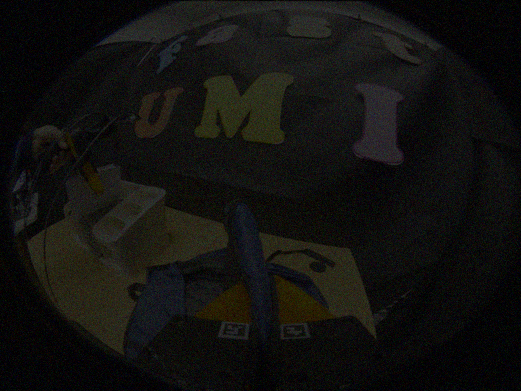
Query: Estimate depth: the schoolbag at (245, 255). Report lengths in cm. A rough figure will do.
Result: 13 centimetres
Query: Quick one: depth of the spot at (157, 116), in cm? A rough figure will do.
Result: 65 centimetres
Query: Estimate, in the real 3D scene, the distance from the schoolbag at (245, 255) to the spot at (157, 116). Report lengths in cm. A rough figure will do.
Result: 85 centimetres
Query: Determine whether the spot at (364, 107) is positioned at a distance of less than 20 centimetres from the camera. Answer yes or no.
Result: no
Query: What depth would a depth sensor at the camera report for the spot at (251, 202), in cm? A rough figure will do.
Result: 59 centimetres
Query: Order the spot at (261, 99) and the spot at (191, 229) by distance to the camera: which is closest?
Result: the spot at (261, 99)
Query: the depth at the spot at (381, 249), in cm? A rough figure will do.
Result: 47 centimetres
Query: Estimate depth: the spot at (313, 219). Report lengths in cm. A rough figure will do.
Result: 55 centimetres
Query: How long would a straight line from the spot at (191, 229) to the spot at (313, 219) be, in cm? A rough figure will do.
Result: 42 centimetres
